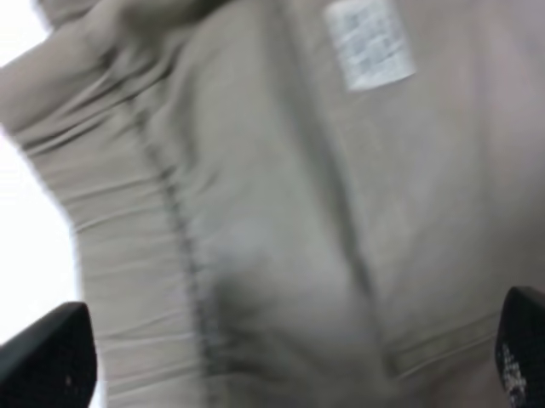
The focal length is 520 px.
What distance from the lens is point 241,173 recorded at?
208 mm

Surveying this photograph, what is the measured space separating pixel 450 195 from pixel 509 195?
2.4 cm

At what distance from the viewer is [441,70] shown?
0.212m

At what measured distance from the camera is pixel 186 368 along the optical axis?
0.207 metres

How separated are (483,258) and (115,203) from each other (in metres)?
0.151

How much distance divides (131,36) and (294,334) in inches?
5.25

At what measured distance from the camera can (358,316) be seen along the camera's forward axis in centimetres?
21.0

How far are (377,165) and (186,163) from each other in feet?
0.253

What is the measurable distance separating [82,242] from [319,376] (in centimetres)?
11.0

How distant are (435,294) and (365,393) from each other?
0.162 ft

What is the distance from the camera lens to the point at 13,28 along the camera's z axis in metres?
0.202

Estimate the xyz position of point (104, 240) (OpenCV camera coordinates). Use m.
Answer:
(-0.066, 0.015, 0.207)

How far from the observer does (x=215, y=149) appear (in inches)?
8.17

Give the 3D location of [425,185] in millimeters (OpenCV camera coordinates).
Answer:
(63, -6, 211)

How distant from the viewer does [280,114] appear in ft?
0.681

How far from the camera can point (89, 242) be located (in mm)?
206

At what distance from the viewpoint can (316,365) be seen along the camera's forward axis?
212 mm

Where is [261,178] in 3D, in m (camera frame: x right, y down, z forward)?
(-0.004, -0.010, 0.208)
